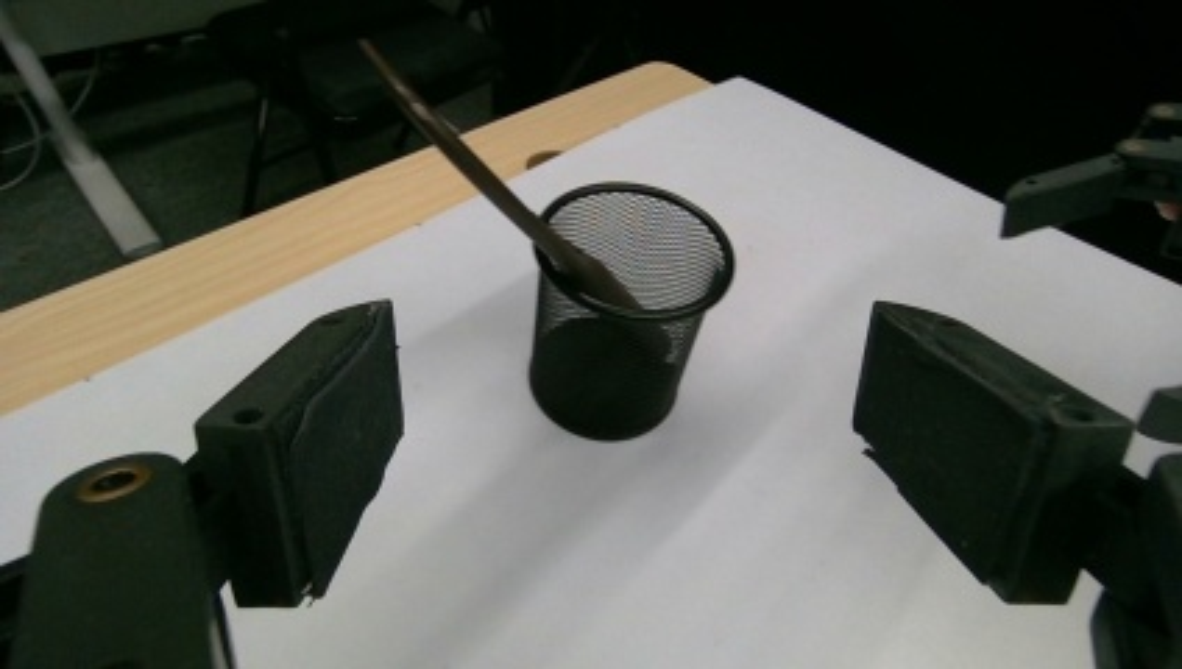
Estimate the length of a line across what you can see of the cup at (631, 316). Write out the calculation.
Real size ≈ 12.7 cm
Edges: (625, 437), (638, 184)
Size in pixels = √((638 − 625)² + (437 − 184)²) = 253 px
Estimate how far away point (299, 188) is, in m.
1.399
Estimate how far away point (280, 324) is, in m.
0.339
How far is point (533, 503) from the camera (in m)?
0.287
